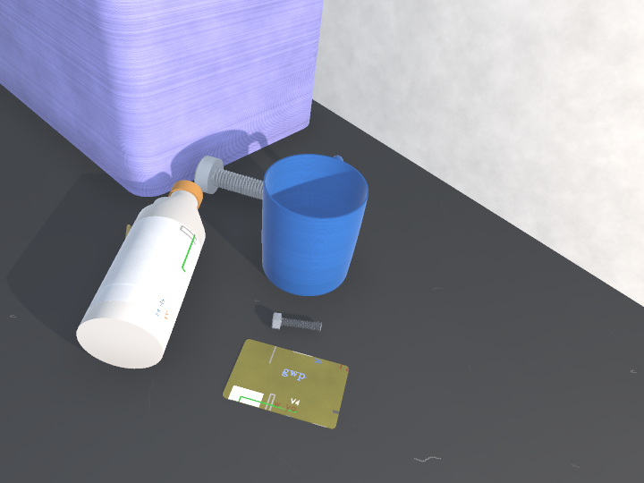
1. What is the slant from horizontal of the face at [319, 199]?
88 deg
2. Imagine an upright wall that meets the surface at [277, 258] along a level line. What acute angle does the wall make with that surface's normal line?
88 deg
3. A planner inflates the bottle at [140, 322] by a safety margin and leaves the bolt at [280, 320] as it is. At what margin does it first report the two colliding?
0.073 m
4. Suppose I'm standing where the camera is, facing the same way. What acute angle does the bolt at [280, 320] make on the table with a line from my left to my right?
4 deg
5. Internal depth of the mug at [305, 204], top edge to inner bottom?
0.085 m
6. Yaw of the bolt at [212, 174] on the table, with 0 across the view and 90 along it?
17 deg
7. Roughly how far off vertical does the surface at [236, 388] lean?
90 deg
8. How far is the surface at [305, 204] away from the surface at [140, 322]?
0.197 m
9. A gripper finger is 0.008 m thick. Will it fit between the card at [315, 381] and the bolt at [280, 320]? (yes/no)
Yes
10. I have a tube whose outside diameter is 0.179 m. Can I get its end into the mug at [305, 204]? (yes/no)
No
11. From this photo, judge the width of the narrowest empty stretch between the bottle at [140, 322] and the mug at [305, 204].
0.050 m
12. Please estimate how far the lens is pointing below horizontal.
43 deg
